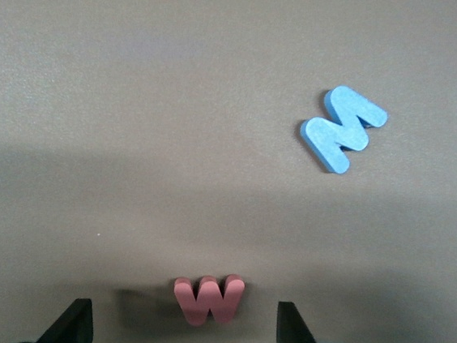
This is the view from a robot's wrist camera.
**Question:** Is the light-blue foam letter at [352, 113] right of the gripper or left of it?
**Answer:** Right

